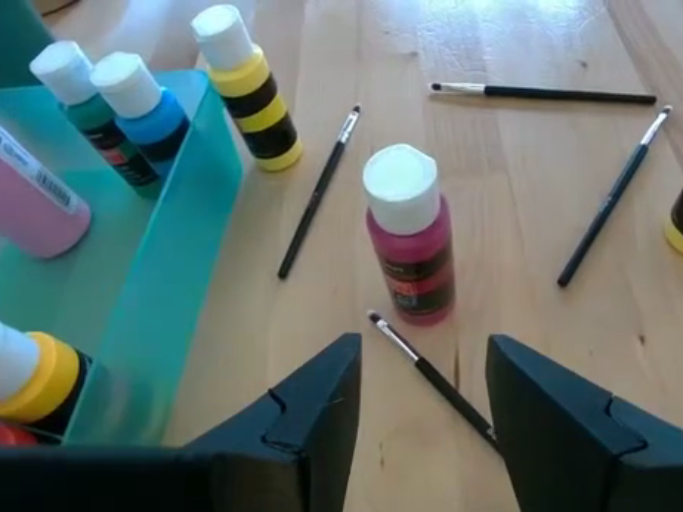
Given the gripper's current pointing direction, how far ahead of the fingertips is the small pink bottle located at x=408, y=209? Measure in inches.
Around 2.8in.

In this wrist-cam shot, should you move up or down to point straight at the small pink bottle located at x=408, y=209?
Up.

